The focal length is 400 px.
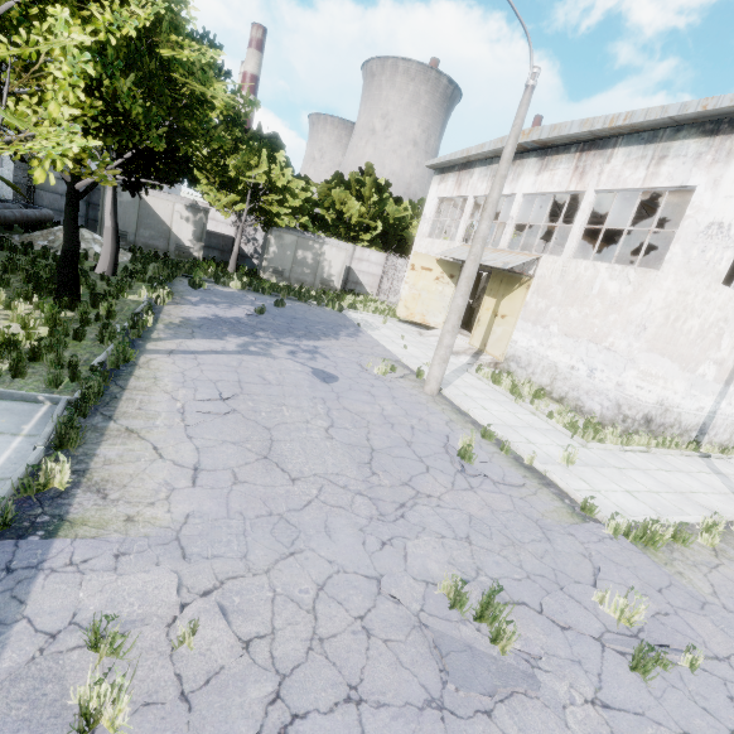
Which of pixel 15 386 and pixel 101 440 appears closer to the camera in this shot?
pixel 101 440

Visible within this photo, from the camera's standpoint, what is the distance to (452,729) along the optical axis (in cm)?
346

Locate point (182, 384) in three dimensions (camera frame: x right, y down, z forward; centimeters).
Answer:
(-382, 34, 835)

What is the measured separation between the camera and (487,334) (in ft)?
64.9

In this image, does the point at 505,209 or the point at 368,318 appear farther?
the point at 505,209

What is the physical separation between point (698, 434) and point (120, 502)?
17.7 meters

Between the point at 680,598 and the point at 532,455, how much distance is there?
358 centimetres

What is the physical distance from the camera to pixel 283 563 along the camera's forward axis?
4.64 meters

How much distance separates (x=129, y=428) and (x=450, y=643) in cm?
539

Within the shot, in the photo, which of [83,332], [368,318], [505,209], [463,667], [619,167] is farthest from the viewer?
[505,209]

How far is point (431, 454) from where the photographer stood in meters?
8.34

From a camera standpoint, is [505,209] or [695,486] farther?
[505,209]

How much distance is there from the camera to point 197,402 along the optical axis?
766cm

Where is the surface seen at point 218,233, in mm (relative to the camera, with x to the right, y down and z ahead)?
(-10230, -9225, 27651)

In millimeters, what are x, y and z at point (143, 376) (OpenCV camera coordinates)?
(-4537, 179, 8186)

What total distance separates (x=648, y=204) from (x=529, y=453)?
815 inches

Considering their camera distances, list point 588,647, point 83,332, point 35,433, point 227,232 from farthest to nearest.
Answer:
1. point 227,232
2. point 83,332
3. point 35,433
4. point 588,647

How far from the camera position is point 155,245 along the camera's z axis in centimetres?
2336

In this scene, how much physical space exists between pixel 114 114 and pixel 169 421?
5.50 meters

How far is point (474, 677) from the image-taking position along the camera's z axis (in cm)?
378

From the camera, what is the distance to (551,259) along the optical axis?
16.8 metres

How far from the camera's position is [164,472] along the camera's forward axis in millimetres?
5574

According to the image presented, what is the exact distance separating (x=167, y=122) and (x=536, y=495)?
495 inches
